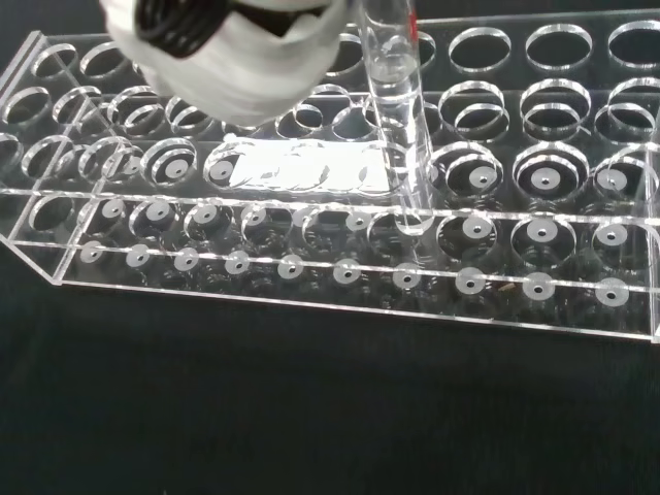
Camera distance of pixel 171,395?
About 23.8 centimeters

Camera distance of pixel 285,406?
About 22.6 centimeters

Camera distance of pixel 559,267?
About 21.0 centimeters

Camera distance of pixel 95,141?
About 23.9 centimeters

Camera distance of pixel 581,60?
About 19.1 centimeters

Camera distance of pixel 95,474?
About 22.8 centimeters

